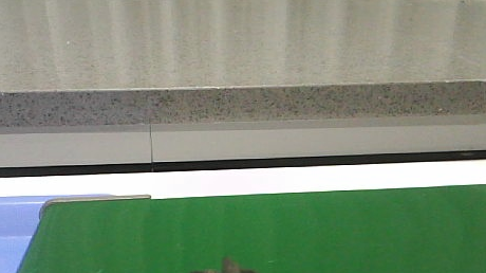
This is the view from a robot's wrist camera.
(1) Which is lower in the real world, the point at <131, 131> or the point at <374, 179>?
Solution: point at <374, 179>
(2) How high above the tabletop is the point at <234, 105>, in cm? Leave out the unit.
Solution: 7.1
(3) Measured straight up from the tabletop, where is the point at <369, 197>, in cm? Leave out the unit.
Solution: 6.4
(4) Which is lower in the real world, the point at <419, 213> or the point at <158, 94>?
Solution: point at <419, 213>
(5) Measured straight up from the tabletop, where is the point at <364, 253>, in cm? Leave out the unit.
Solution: 6.4
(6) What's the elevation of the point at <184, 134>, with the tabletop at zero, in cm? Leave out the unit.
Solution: 3.7
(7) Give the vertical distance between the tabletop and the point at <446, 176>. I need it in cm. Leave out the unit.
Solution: 0.0
